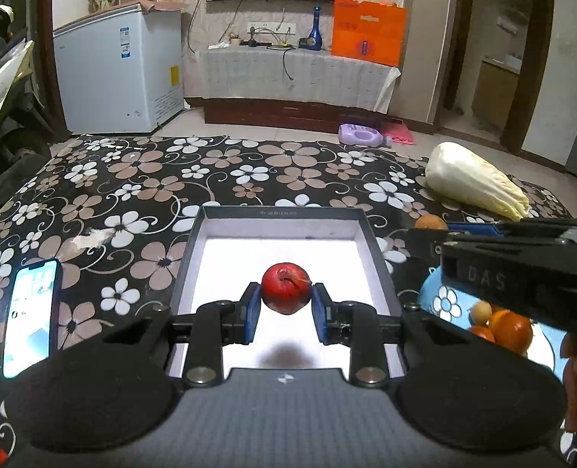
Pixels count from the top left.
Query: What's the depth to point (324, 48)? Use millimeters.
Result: 1615 mm
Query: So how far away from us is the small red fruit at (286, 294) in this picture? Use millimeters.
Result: 147 mm
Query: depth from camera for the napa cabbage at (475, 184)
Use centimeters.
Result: 36.4 cm
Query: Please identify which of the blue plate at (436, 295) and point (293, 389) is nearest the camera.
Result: Point (293, 389)
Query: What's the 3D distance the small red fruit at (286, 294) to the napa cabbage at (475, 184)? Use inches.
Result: 14.7 in
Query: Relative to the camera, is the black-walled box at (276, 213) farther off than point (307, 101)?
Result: No
